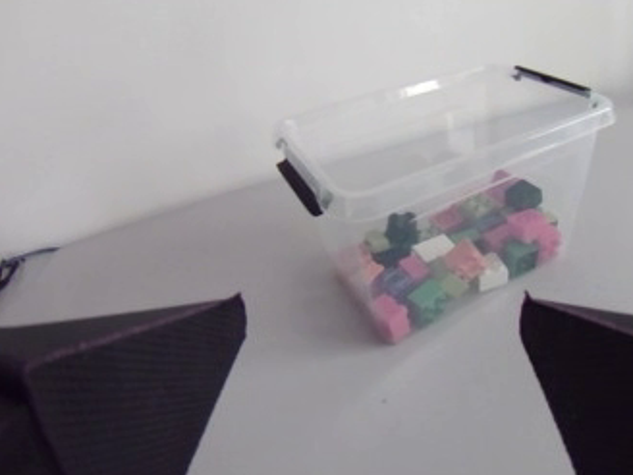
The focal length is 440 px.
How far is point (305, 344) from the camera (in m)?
0.398
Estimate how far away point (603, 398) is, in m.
0.065
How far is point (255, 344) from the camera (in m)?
0.403
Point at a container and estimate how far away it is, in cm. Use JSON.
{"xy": [452, 180], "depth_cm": 29.4}
